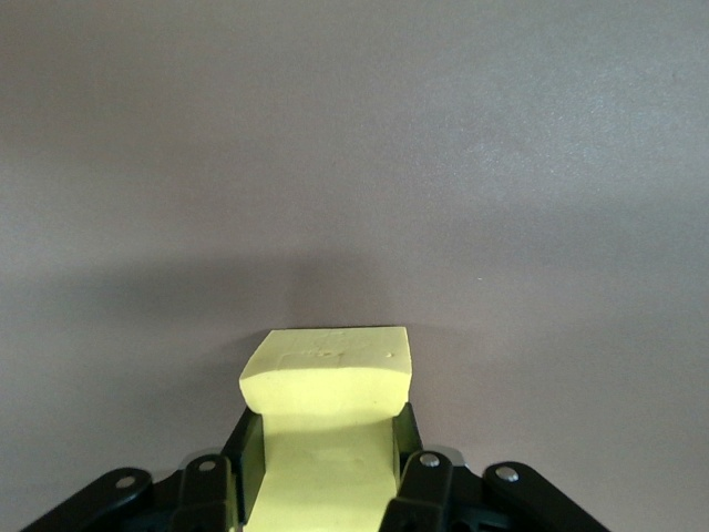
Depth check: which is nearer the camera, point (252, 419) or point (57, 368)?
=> Point (252, 419) is nearer.
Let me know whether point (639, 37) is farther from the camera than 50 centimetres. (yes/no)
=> no
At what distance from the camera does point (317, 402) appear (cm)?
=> Maybe 14.3 centimetres.
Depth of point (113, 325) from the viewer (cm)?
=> Maybe 21.3 centimetres.
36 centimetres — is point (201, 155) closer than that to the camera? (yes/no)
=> yes
